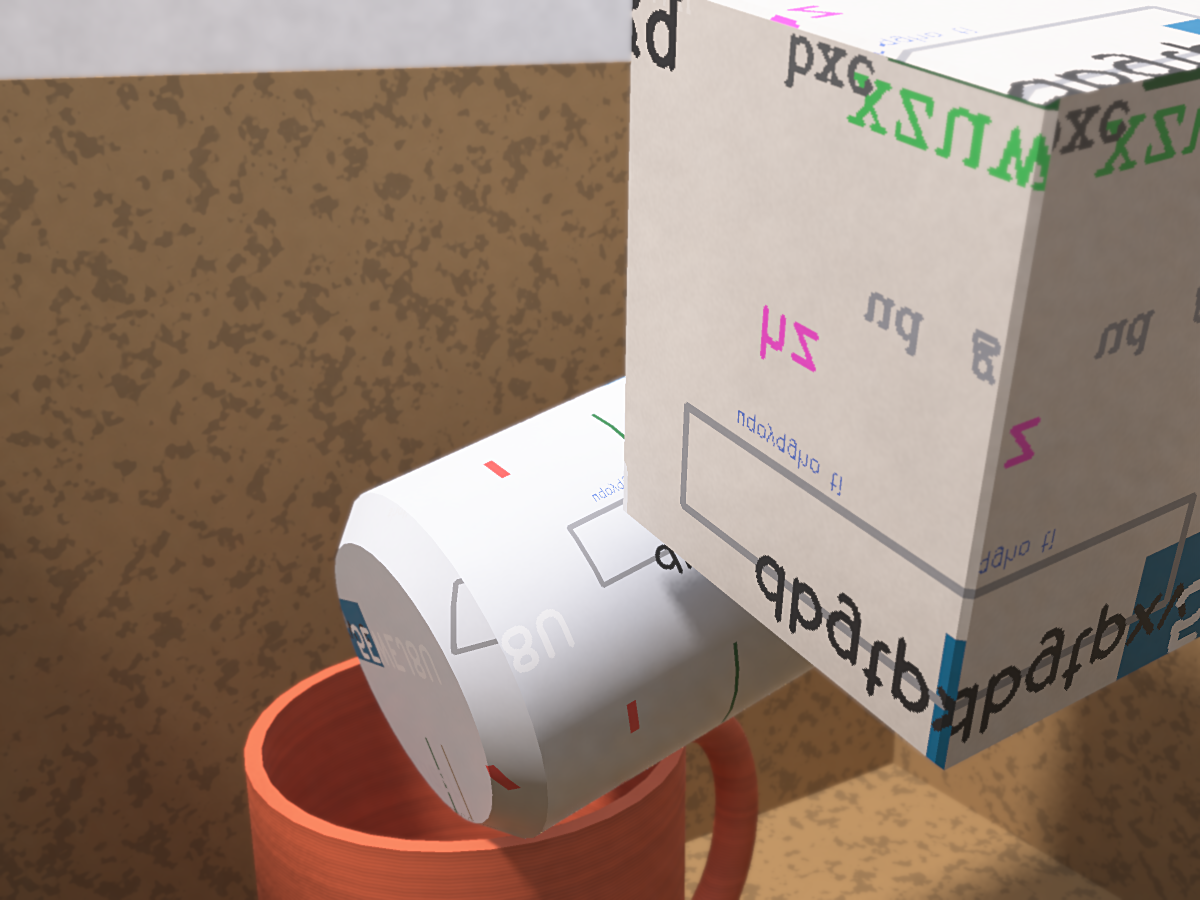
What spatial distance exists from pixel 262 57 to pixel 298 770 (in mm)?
2309

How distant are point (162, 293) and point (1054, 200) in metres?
0.205

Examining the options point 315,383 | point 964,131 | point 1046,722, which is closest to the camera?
point 964,131

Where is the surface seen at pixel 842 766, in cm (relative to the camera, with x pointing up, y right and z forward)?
(-9.8, 7.5, 42.9)

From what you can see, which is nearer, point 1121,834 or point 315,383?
point 315,383

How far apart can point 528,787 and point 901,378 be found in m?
0.094

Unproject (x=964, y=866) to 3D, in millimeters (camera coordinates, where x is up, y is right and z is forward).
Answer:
(-116, 101, 387)

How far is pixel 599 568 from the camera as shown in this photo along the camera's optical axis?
0.674ft

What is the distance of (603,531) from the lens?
8.20 inches

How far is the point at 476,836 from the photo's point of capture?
1.015 ft

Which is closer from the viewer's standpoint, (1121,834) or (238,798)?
(238,798)

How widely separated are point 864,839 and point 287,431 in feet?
0.686

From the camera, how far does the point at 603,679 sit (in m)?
0.204

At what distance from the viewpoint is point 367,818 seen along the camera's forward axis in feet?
0.975

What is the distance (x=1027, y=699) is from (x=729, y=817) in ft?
0.543

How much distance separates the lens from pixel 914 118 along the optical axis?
0.131m

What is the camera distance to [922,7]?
146 mm

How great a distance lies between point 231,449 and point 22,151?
0.240 ft

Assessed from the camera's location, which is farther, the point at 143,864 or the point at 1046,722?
the point at 1046,722

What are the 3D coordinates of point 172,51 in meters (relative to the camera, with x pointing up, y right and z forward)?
(0.692, -0.742, 2.417)

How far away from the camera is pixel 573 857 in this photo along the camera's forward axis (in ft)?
0.747

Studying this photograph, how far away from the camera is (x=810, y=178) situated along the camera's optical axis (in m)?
0.146

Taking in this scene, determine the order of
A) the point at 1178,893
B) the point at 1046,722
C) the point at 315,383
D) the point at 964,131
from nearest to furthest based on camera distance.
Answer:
the point at 964,131 < the point at 315,383 < the point at 1178,893 < the point at 1046,722
